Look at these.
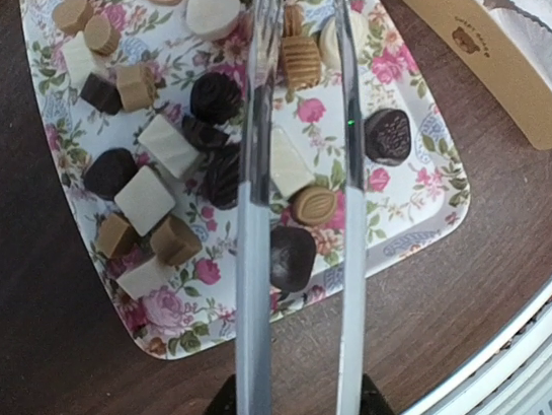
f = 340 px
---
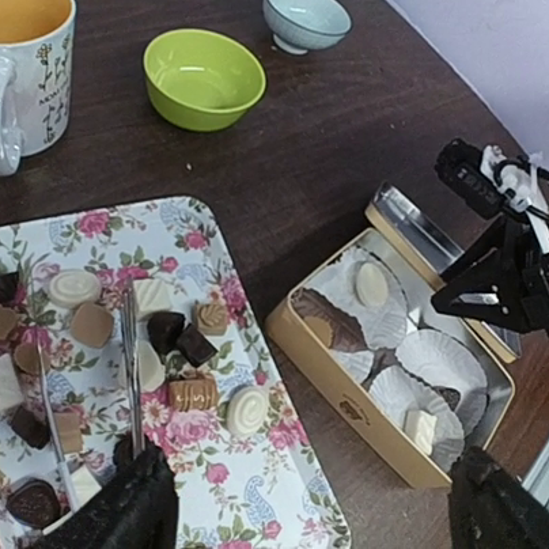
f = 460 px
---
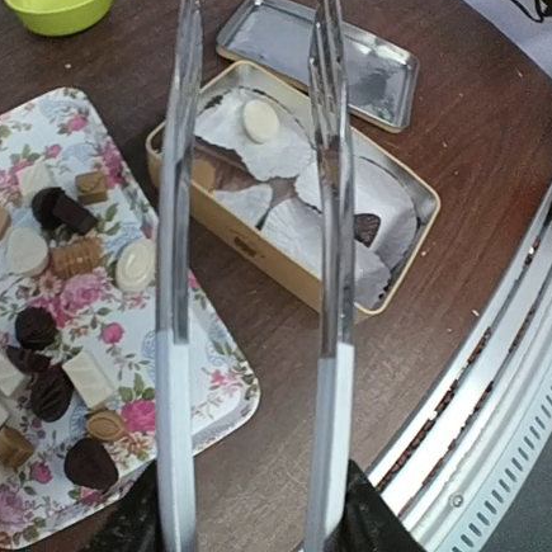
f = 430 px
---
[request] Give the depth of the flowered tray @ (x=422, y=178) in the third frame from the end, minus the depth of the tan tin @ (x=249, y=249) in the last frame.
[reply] -99 mm
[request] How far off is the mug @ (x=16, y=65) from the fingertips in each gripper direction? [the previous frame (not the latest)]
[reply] 191 mm to the left, 88 mm up and 198 mm forward
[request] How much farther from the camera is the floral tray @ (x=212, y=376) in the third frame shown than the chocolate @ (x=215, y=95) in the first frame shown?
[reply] 108 mm
